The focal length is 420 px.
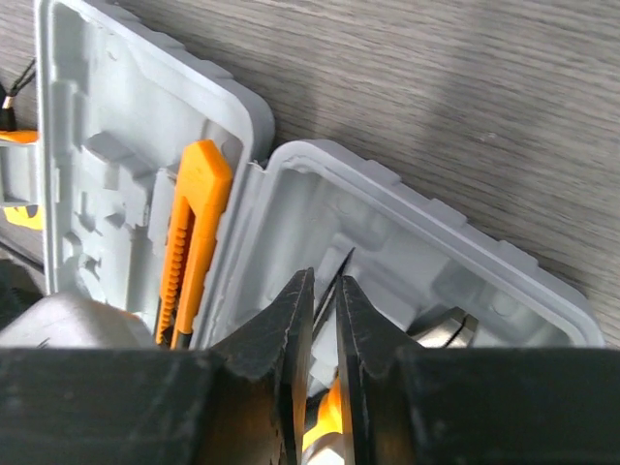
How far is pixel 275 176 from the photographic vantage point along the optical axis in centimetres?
15.0

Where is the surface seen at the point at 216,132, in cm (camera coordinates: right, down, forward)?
(-3.9, -4.3, 18.0)

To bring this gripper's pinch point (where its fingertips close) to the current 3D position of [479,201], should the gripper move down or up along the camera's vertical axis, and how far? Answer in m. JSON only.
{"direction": "up", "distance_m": 0.028}

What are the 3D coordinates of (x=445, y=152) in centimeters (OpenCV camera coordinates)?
(4.5, -2.7, 13.8)

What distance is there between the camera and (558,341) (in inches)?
5.09

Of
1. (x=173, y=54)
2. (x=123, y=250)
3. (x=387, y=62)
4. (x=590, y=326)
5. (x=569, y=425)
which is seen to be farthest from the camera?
(x=123, y=250)

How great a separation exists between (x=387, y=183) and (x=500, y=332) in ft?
0.209

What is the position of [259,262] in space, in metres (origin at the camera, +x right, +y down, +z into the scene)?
(-0.021, 0.012, 0.178)

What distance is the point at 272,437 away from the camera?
2.41 inches

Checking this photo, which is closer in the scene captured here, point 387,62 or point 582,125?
point 582,125

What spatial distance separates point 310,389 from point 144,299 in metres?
0.112

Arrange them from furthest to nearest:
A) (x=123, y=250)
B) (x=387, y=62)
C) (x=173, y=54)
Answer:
(x=123, y=250) > (x=173, y=54) > (x=387, y=62)

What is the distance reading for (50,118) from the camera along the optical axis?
221mm

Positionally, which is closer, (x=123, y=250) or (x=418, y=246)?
(x=418, y=246)

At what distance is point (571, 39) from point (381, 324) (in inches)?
3.64

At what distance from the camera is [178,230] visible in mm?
191

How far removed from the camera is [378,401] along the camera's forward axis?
46 millimetres

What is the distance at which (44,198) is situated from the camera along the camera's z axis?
24.2 cm

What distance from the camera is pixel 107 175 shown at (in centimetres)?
20.9

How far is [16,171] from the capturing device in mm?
264

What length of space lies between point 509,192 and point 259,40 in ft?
0.349

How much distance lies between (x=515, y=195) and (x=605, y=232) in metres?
0.028

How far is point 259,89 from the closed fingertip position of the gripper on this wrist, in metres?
0.080

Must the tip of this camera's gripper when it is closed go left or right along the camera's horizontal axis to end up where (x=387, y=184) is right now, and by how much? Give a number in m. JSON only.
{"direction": "right", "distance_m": 0.021}

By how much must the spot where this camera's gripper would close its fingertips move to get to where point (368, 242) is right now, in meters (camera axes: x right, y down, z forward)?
(0.017, -0.013, 0.007)
